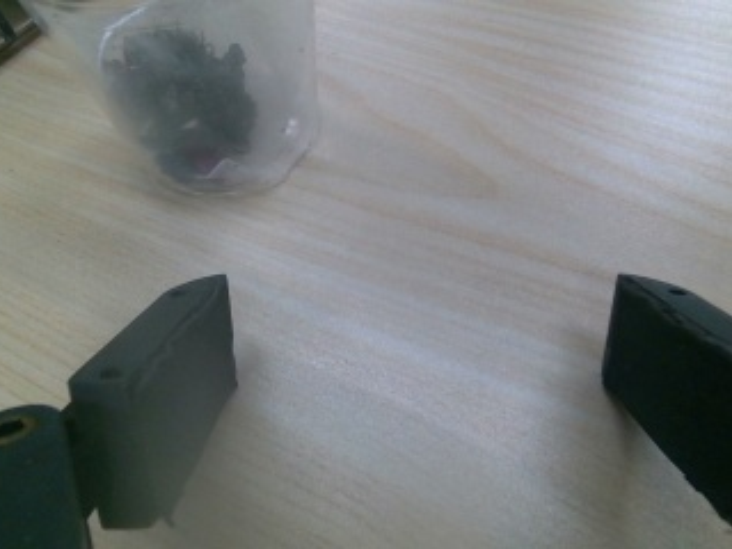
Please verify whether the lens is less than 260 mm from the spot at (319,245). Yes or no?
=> yes
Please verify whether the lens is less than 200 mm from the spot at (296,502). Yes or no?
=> yes
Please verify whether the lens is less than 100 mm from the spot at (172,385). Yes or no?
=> yes
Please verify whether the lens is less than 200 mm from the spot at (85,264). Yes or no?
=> yes
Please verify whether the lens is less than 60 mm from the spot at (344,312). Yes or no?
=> no
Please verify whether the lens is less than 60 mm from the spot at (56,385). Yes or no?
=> no
